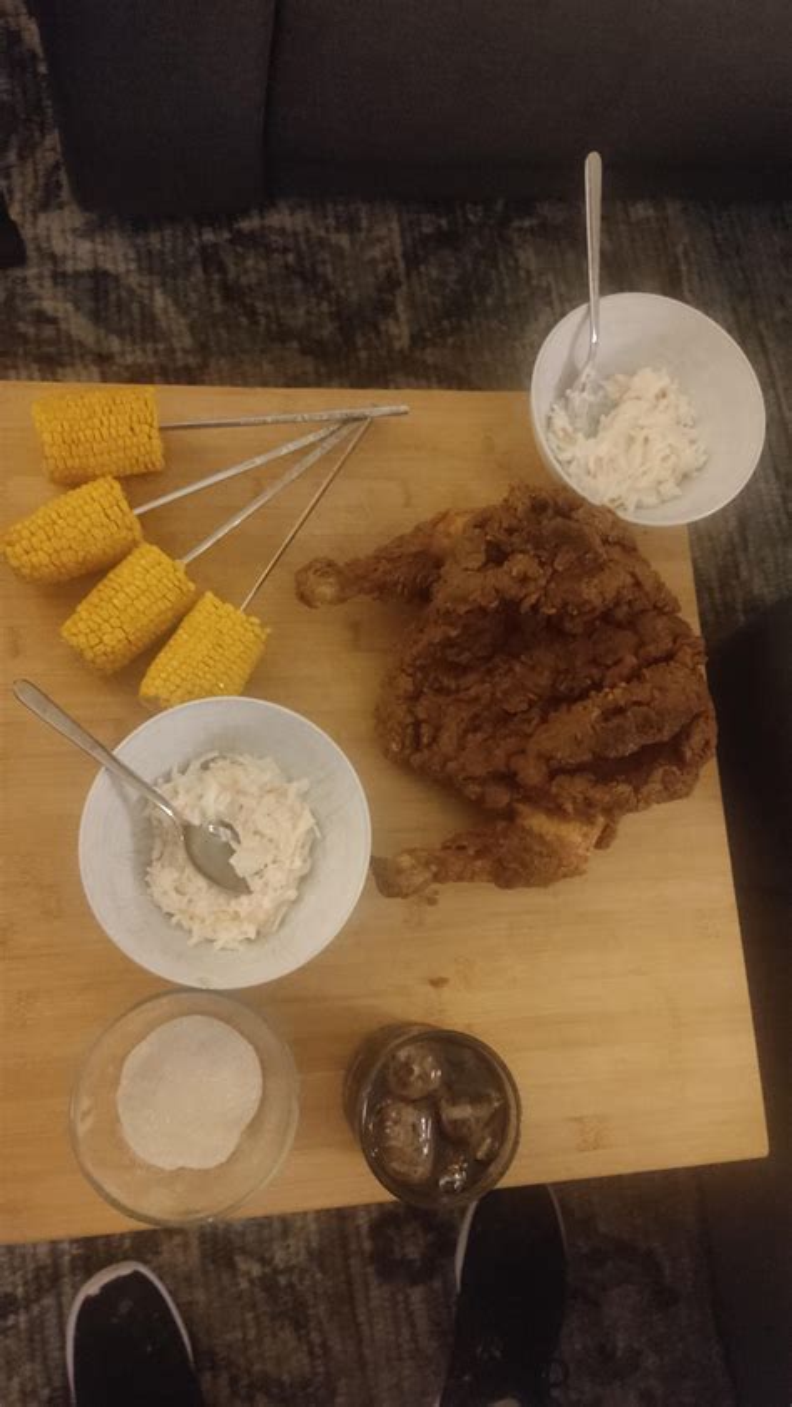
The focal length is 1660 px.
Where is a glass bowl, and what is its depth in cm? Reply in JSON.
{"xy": [181, 1182], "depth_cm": 86.9}
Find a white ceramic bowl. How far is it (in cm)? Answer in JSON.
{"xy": [132, 843], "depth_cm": 87.6}
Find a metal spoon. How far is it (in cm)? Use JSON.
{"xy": [588, 380], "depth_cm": 100.4}
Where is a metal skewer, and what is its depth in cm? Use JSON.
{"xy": [289, 418], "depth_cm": 97.2}
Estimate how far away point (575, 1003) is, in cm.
95.5
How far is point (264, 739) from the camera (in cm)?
89.7
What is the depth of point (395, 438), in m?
0.998
